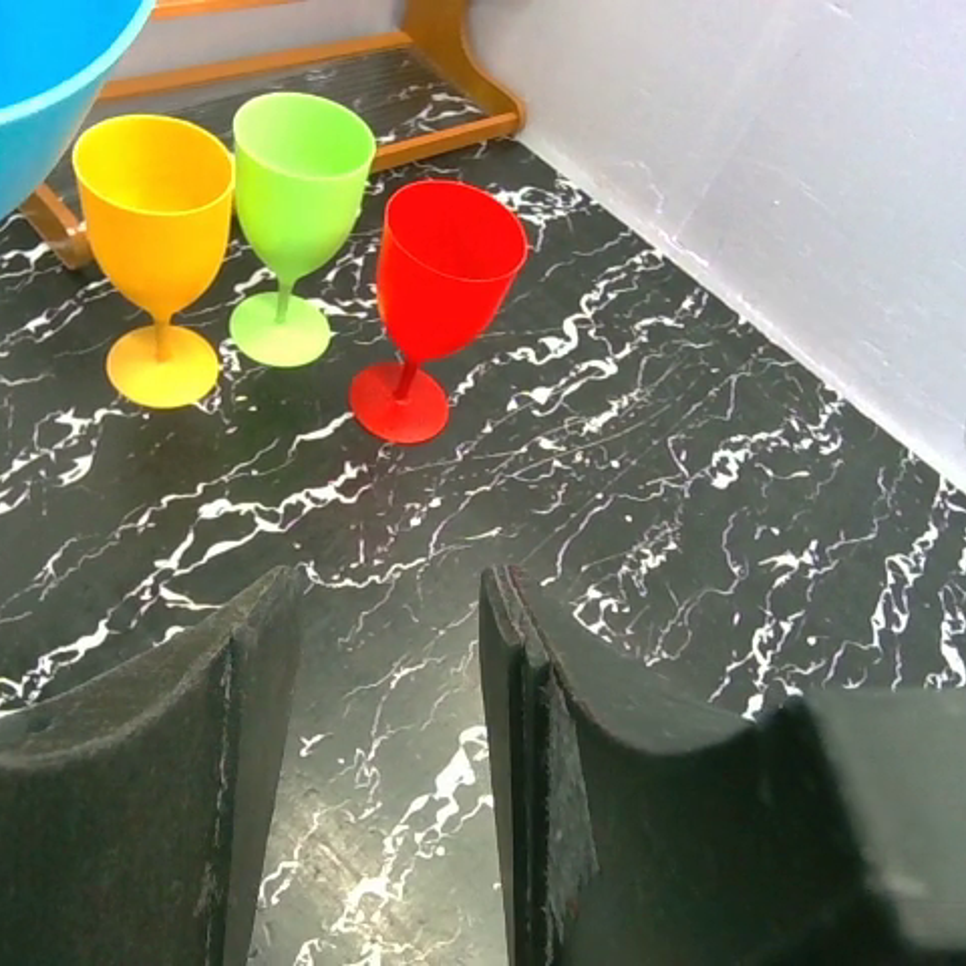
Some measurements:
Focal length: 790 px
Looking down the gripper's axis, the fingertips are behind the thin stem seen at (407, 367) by 33.4 centimeters.
